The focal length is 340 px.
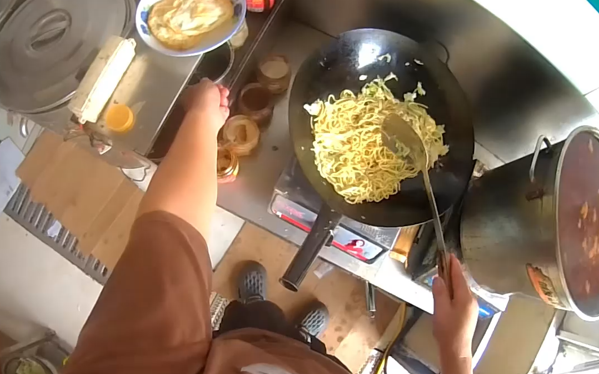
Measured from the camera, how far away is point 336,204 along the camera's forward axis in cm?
60.8

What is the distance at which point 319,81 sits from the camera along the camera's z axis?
65.3cm

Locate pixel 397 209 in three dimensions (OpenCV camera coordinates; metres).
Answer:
(0.192, 0.042, 0.647)

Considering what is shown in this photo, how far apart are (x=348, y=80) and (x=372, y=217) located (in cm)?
28.2

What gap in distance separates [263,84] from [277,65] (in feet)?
0.185

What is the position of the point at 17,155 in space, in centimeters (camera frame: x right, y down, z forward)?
(-129.7, -16.6, 120.2)

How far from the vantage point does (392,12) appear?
2.507 feet

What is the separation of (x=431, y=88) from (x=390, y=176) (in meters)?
0.211

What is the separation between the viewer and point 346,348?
1280mm

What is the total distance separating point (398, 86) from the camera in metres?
0.700

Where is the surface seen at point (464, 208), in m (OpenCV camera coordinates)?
(0.425, 0.050, 0.806)

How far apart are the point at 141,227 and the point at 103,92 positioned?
0.229 m

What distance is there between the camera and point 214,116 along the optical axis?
50.6 centimetres

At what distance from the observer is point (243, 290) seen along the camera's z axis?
1.236m

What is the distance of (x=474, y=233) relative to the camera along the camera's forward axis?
2.313ft

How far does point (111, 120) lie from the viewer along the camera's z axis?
432 millimetres

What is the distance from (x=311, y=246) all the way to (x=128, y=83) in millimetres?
384

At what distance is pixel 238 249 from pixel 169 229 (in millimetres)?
988
